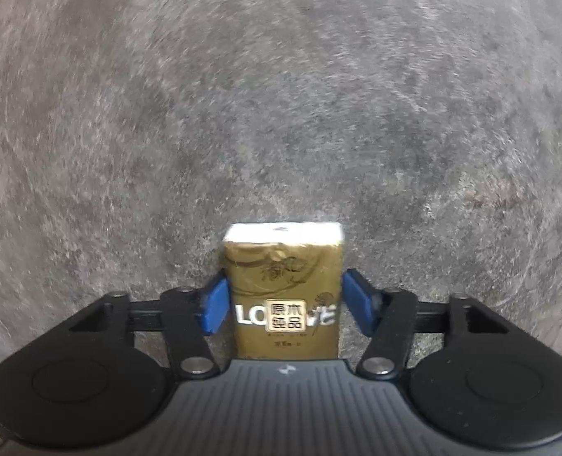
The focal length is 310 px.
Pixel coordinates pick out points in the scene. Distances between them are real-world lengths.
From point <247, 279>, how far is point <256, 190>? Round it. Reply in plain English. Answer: Best guess: 5 centimetres.
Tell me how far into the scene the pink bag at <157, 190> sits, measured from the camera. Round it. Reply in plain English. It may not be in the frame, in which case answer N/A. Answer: N/A
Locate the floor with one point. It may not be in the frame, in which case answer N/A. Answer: <283, 95>
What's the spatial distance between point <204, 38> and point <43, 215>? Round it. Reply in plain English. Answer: 15 centimetres
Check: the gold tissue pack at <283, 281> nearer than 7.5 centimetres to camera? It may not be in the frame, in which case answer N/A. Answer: nope
